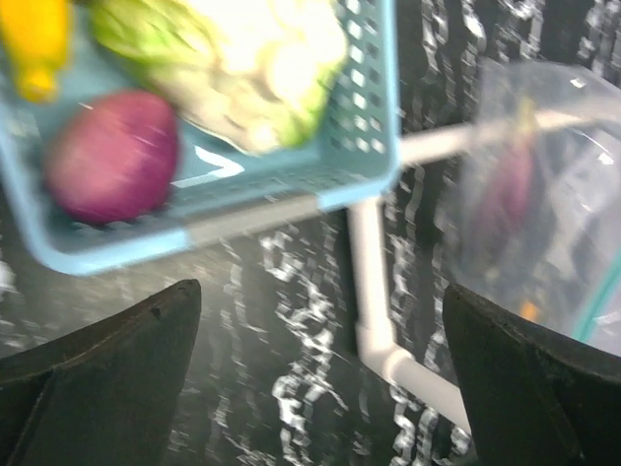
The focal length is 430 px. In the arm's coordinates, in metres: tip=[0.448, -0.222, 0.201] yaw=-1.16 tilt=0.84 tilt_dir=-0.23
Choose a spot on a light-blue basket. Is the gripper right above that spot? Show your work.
Light-blue basket: pixel (240, 194)
Going straight down, the gripper lands at: (222, 238)
Offset right in the image ≈ 0.028 m
Offset up in the image ≈ 0.016 m
Image right, in the arm's axes = (cos(yaw), sin(yaw)) = (cos(-1.16), sin(-1.16)) = (0.399, -0.917)
Image up, in the arm's axes = (-sin(yaw), cos(yaw)) = (0.917, 0.399)
Move = offset right · image right + offset up · image up = 0.028 · (0.399, -0.917) + 0.016 · (0.917, 0.399) = (0.026, -0.019) m
Target = tip + move = (0.448, -0.222) + (0.026, -0.019) = (0.474, -0.241) m
Distance to move = √(0.026² + (-0.019)²) = 0.032 m
Lined up (within 0.02 m)? 0.032 ≥ 0.02, so no
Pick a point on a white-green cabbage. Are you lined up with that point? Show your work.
White-green cabbage: pixel (242, 58)
Going straight down, the gripper lands at: (222, 238)
Offset right in the image ≈ 0.017 m
Offset up in the image ≈ 0.091 m
Image right, in the arm's axes = (cos(yaw), sin(yaw)) = (cos(-1.16), sin(-1.16)) = (0.399, -0.917)
Image up, in the arm's axes = (-sin(yaw), cos(yaw)) = (0.917, 0.399)
Move = offset right · image right + offset up · image up = 0.017 · (0.399, -0.917) + 0.091 · (0.917, 0.399) = (0.090, 0.021) m
Target = tip + move = (0.448, -0.222) + (0.090, 0.021) = (0.538, -0.201) m
Distance to move = √(0.090² + 0.021²) = 0.092 m
Lined up (within 0.02 m)? 0.092 ≥ 0.02, so no
